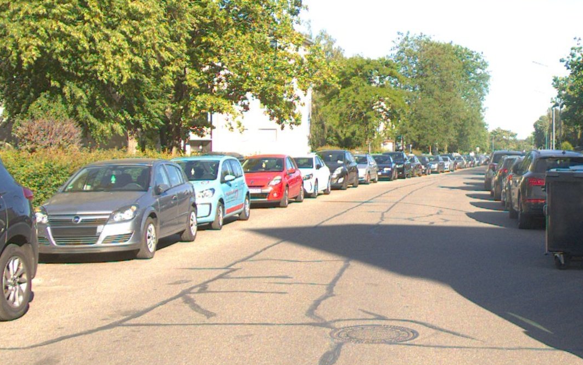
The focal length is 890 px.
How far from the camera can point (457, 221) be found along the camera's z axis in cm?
2023

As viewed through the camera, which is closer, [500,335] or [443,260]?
[500,335]

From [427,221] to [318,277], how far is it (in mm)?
9280

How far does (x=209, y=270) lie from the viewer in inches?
483

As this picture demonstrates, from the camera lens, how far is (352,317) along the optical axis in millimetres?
8413

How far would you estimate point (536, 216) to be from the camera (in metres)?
18.7

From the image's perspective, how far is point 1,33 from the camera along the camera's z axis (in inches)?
1385

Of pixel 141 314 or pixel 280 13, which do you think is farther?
pixel 280 13

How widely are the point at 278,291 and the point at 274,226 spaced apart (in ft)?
31.5

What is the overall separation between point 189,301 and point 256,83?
36.3 metres

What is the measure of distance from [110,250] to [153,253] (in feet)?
3.14

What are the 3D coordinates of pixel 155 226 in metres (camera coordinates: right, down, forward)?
(-2.05, 0.63, 13.80)

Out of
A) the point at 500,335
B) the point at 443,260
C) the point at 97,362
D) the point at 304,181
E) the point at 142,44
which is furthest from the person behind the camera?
the point at 142,44

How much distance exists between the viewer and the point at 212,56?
171ft

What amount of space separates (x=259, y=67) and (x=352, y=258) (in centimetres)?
3360

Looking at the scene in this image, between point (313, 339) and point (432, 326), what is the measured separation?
122cm

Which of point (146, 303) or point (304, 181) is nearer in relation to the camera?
point (146, 303)

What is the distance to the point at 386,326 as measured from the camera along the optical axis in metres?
8.04

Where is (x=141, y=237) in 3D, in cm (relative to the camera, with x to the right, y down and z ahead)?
(-218, 75, 1329)

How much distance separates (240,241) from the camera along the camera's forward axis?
16467mm

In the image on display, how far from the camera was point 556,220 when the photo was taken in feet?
39.0

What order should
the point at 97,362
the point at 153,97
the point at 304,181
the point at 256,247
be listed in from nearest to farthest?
the point at 97,362 < the point at 256,247 < the point at 304,181 < the point at 153,97

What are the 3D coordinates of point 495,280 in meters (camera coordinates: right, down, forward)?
(2.53, 1.16, 10.87)
